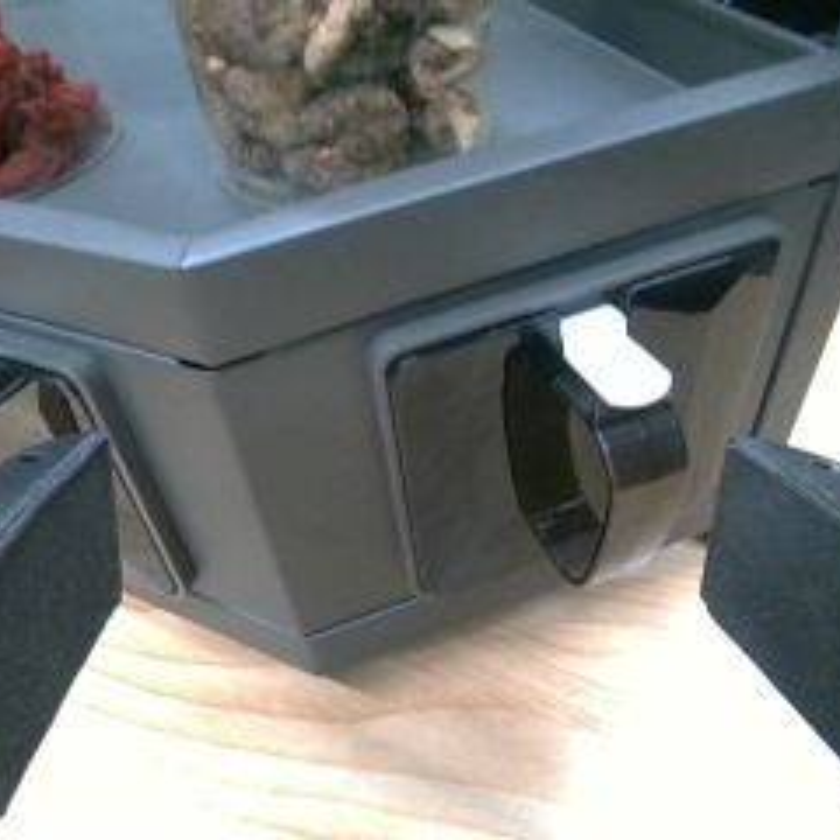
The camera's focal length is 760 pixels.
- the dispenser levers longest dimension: 23 mm
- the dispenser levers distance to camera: 136 mm
